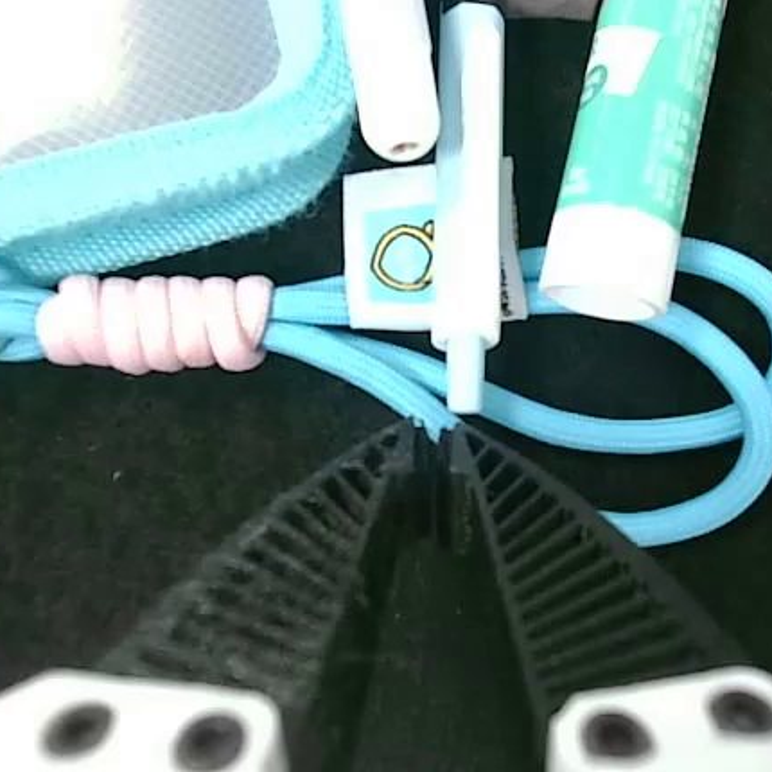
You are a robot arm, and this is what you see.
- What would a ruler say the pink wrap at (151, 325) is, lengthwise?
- Maybe 3.5 cm.
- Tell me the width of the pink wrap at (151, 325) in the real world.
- My estimate is 1.5 cm.
